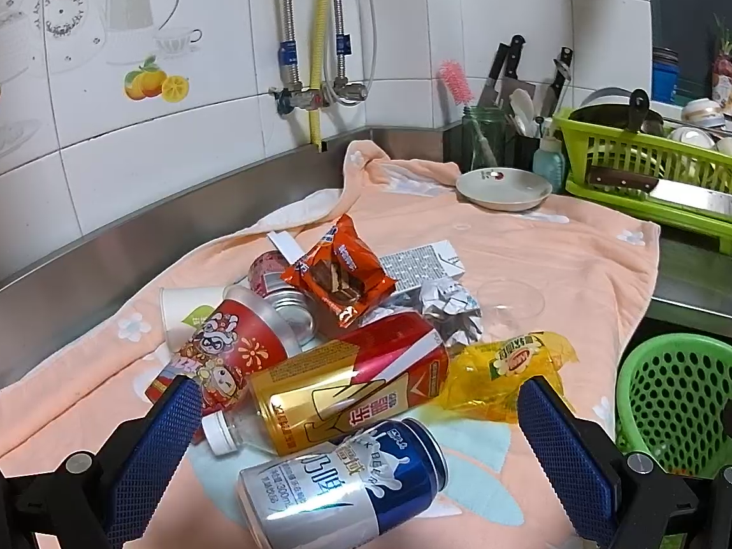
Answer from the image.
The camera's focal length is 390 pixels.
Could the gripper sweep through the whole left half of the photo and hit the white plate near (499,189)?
No
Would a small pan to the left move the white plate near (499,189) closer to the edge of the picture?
Yes
